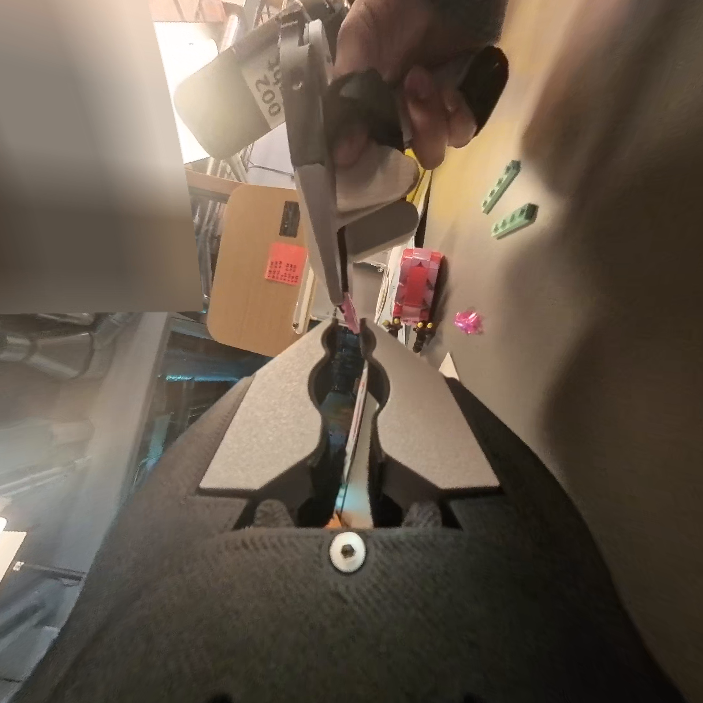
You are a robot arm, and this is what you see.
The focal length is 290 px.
So which is further, the spot at [235, 166] or the spot at [567, 145]? the spot at [235, 166]
Please compare the spot at [500, 147] and the spot at [372, 482] and say which is nearer to the camera. the spot at [500, 147]
The spot at [542, 405] — depth? Write numbers in words. four inches
At what distance from the camera does the spot at [583, 422] appear? Write numbers in words. four inches
